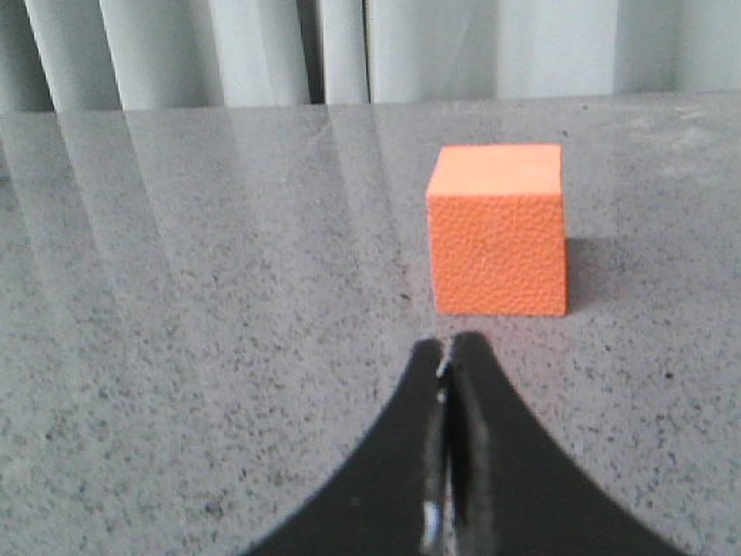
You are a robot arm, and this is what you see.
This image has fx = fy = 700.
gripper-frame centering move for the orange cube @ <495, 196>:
Right: 0.016 m / down: 0.032 m.
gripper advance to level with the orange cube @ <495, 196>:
0.178 m.
